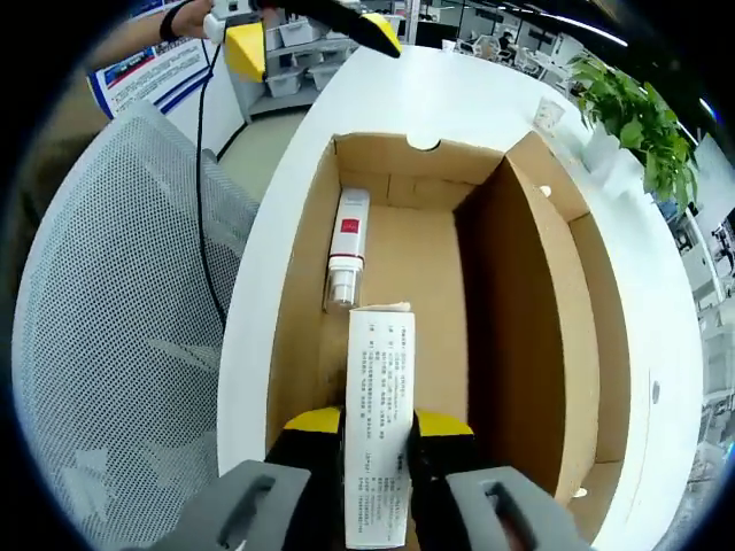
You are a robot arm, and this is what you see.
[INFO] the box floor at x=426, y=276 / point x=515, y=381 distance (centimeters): 11.8
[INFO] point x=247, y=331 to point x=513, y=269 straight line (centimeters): 22.9
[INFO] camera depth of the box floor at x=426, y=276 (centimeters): 21.4
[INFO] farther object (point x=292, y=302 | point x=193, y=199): point x=193, y=199
